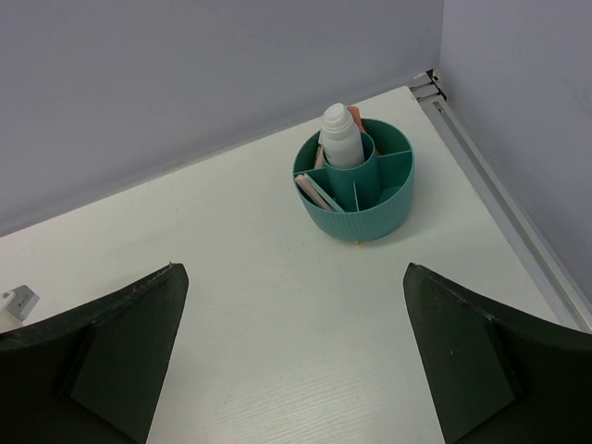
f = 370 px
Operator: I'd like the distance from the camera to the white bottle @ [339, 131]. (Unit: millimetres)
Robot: Estimated at 381 mm.
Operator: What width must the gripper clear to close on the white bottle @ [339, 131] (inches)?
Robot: Just about 1.6 in.
